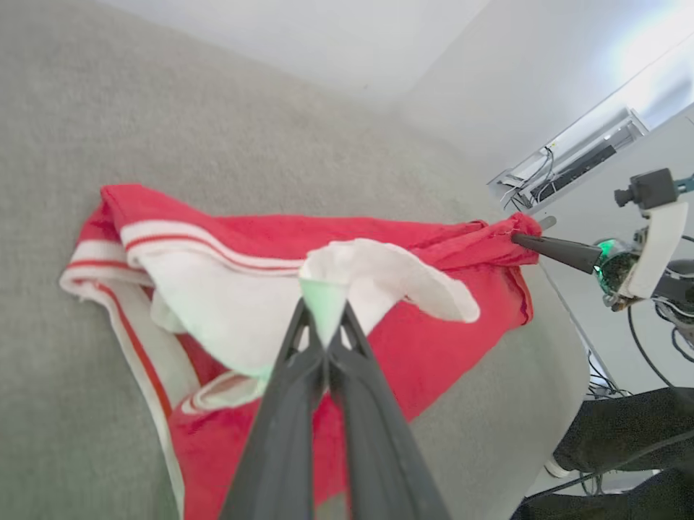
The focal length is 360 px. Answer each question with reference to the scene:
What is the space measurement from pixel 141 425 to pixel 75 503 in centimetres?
3.3

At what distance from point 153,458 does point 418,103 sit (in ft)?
2.454

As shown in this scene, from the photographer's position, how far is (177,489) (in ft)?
0.476

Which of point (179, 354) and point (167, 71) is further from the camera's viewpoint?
point (167, 71)

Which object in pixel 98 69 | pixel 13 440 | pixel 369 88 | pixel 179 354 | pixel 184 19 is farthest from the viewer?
pixel 369 88

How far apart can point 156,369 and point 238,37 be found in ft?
1.522

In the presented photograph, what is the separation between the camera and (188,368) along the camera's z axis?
6.59 inches

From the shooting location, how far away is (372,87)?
0.639 metres

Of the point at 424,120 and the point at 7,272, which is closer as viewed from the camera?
the point at 7,272

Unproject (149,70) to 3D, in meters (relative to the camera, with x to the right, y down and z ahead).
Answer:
(-0.155, -0.150, 0.262)

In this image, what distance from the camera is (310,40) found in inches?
20.01

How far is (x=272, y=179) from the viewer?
0.283m

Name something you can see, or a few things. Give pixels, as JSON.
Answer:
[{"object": "white sleeve cloth", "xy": [363, 279]}]

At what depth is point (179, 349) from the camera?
0.169 m

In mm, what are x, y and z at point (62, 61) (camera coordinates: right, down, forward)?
(-193, -135, 219)

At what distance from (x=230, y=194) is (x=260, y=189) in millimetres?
29

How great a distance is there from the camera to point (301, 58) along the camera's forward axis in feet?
1.725

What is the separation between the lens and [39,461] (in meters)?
0.122
